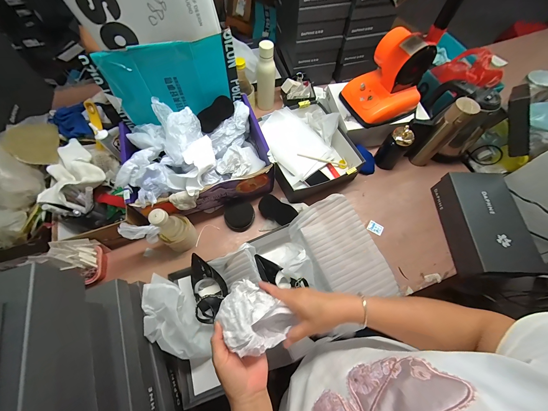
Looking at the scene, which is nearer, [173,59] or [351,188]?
[173,59]

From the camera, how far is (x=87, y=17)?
477 millimetres

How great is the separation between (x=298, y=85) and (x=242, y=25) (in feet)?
5.89

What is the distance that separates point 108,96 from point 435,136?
0.96m

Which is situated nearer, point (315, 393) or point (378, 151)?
point (315, 393)

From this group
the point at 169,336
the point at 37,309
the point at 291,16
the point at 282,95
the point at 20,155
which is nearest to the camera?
the point at 37,309

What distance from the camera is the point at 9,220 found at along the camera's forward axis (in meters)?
0.58

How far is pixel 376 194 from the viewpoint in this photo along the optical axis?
78.4 centimetres

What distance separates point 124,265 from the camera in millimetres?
692

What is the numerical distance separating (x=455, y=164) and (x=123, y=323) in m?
1.06

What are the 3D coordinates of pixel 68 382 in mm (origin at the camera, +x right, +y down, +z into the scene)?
(-261, 224, 292)

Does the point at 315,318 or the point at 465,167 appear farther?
the point at 465,167

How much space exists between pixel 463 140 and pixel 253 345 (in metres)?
0.93

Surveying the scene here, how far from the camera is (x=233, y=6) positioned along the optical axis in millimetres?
2025

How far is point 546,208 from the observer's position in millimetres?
625

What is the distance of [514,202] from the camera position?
2.147ft

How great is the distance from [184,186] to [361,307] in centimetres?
50.1

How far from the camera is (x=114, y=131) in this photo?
697mm

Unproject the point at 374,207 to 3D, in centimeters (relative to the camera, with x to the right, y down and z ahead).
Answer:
(32.6, 0.7, 75.1)

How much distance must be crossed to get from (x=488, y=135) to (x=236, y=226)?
0.94 metres

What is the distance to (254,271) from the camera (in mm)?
568

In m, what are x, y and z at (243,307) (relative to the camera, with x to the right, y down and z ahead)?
(-0.046, 0.155, 0.352)

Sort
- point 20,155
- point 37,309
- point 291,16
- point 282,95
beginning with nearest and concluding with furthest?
1. point 37,309
2. point 20,155
3. point 291,16
4. point 282,95
